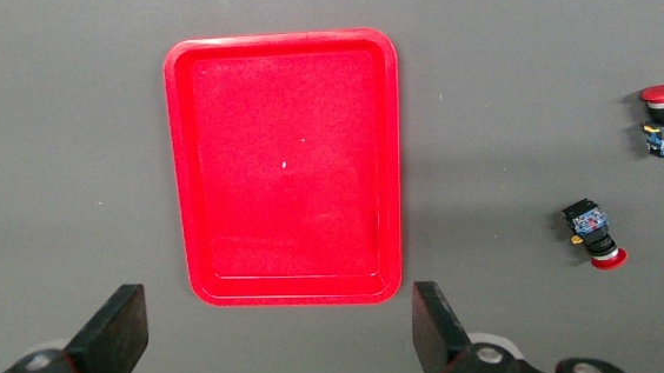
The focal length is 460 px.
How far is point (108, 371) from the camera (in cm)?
12.3
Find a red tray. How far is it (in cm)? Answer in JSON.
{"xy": [284, 118], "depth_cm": 55.0}
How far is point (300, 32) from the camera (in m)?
0.528
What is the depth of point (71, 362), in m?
0.109
